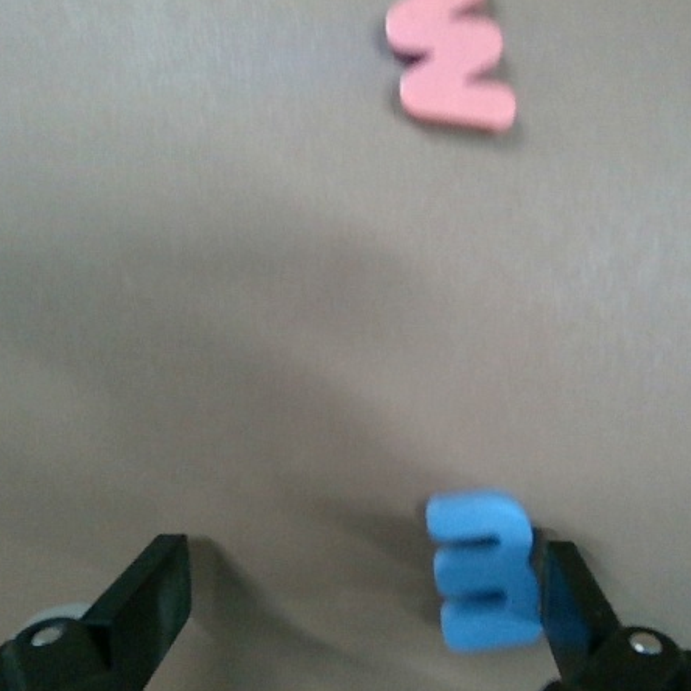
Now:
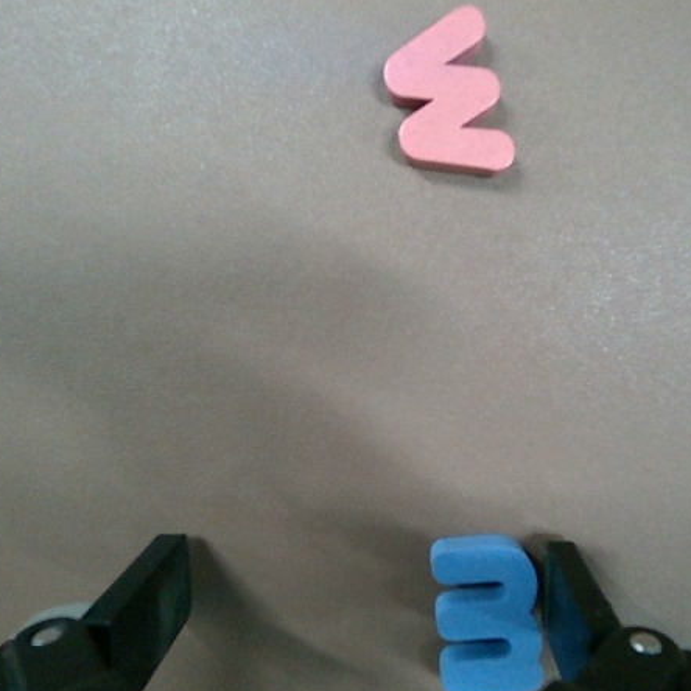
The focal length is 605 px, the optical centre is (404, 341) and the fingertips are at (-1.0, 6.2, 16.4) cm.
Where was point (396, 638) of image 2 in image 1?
[393, 623]
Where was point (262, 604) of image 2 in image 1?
[261, 590]
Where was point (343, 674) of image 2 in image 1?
[341, 659]
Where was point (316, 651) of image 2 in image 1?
[315, 637]
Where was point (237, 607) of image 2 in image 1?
[236, 592]
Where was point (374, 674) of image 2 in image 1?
[372, 659]
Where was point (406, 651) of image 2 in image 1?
[404, 634]
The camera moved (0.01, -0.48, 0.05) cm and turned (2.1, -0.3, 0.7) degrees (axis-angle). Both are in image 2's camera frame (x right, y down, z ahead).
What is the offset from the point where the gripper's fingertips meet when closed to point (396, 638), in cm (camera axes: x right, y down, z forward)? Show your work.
Same point in image 1: (393, 623)
Lens distortion: too large to triangulate
Estimated depth: about 14.4 cm
Right of the camera = (x - centre x) * depth / focal length = (396 - 404) * 14.4 / 605 = -0.2 cm
Down from the camera = (y - centre y) * depth / focal length = (638 - 341) * 14.4 / 605 = 7.1 cm
Offset = (right, down, depth) - fingertips = (-0.2, 7.1, 14.4) - (-1.0, 6.2, 16.4) = (0.8, 0.9, -2.0) cm
Would the fingertips close on that exact spot? yes
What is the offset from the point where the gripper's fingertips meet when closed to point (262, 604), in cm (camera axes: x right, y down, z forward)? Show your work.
Same point in image 1: (261, 590)
Lens distortion: too large to triangulate
Estimated depth: about 14.4 cm
Right of the camera = (x - centre x) * depth / focal length = (262 - 404) * 14.4 / 605 = -3.4 cm
Down from the camera = (y - centre y) * depth / focal length = (604 - 341) * 14.4 / 605 = 6.3 cm
Offset = (right, down, depth) - fingertips = (-3.4, 6.3, 14.4) - (-1.0, 6.2, 16.4) = (-2.4, 0.1, -2.0) cm
Would the fingertips close on that exact spot? maybe
